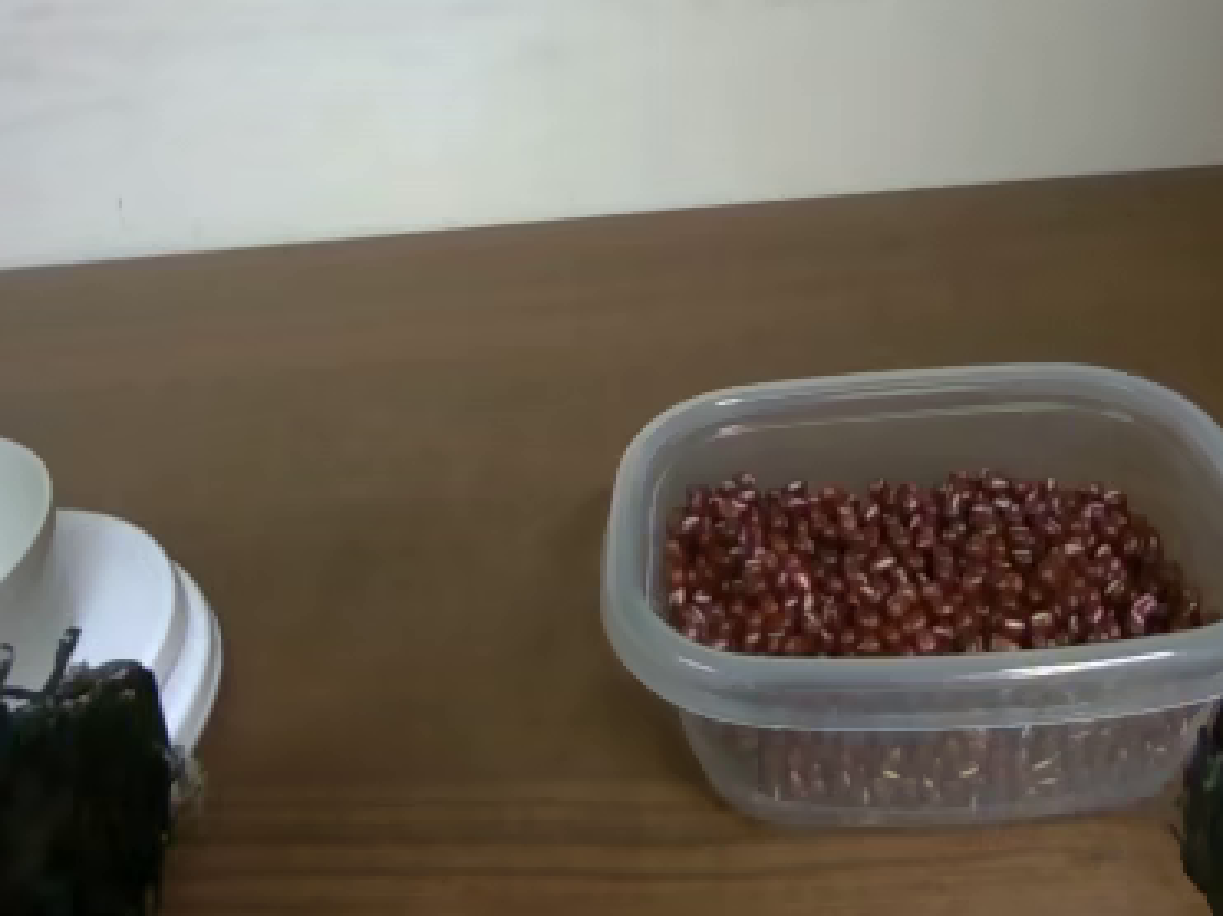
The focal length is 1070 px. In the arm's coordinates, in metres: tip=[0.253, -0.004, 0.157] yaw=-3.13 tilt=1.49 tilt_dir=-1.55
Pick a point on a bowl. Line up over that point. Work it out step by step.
Bowl: pixel (980, 736)
Going straight down, the gripper lands: below the image
Offset right in the image ≈ 0.050 m
Offset up in the image ≈ 0.096 m
Image right, in the arm's axes = (cos(yaw), sin(yaw)) = (cos(-3.13), sin(-3.13)) = (-1.000, -0.012)
Image up, in the arm's axes = (-sin(yaw), cos(yaw)) = (0.012, -1.000)
Move = offset right × image right + offset up × image up = 0.050 × (-1.000, -0.012) + 0.096 × (0.012, -1.000) = (-0.049, -0.097) m
Goal = tip + move = (0.253, -0.004) + (-0.049, -0.097) = (0.204, -0.101) m
Distance to move = √((-0.049)² + (-0.097)²) = 0.109 m
Lined up already (within 0.02 m)? 0.109 ≥ 0.02, so no
